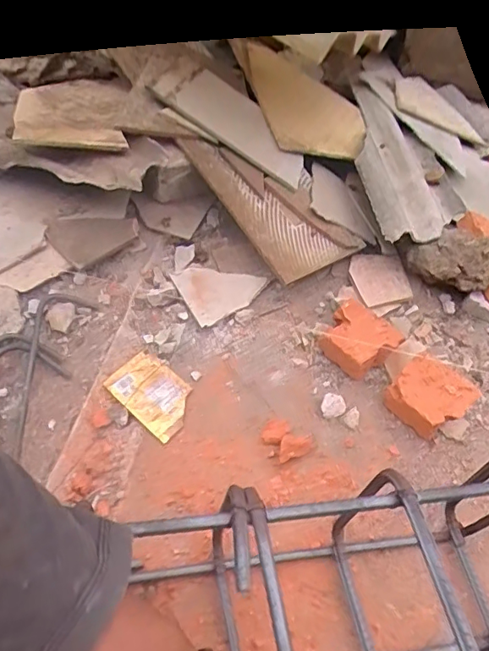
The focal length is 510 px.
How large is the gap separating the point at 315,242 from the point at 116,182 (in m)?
0.279

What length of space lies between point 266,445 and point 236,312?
184 millimetres

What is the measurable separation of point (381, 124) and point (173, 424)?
602 millimetres

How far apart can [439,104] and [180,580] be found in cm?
90.1

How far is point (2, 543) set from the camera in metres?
0.249

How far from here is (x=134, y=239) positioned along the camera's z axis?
708mm

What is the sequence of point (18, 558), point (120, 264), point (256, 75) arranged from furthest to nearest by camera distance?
point (256, 75) → point (120, 264) → point (18, 558)

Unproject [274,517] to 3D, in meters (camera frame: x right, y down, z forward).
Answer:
(0.021, 0.135, 0.359)

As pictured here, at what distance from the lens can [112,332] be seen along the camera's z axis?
0.643 metres

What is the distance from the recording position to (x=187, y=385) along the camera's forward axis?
0.617 m

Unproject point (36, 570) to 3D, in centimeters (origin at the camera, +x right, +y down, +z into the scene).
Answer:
(-10.1, 11.9, 24.8)

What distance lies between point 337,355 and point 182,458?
220 mm

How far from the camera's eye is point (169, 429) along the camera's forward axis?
1.914 feet

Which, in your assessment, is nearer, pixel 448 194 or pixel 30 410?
pixel 30 410

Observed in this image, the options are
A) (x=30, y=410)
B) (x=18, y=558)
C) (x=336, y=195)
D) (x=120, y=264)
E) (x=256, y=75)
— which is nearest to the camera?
(x=18, y=558)

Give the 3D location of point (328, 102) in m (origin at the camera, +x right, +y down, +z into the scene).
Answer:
(0.140, -0.371, 0.849)

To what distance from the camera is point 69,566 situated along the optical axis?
0.258m

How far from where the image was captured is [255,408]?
61.6 cm

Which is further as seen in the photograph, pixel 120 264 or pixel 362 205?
pixel 362 205

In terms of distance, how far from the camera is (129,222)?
72.6 centimetres

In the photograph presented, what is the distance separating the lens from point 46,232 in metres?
0.681

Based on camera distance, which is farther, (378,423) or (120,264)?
(120,264)

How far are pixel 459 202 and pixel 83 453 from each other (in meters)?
0.640
